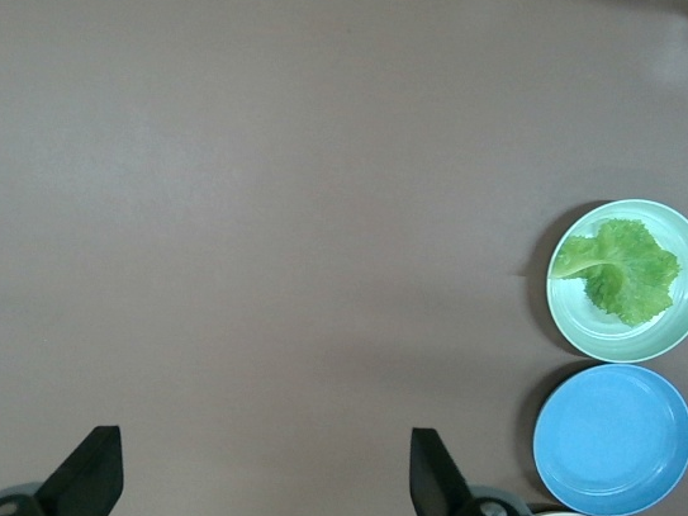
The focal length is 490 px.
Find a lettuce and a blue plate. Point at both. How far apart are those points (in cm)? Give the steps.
Lettuce: pixel (629, 271), depth ~ 58.9 cm
Blue plate: pixel (615, 426), depth ~ 62.2 cm
Offset in the image plane ~ 19.8 cm
Depth offset = 62.2 - 58.9 = 3.3 cm
Total distance = sqrt(offset in the image plane**2 + depth offset**2) = sqrt(19.8**2 + 3.3**2) = 20.1 cm
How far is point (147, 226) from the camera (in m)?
0.60
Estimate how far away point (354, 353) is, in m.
0.62
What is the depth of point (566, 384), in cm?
60.6
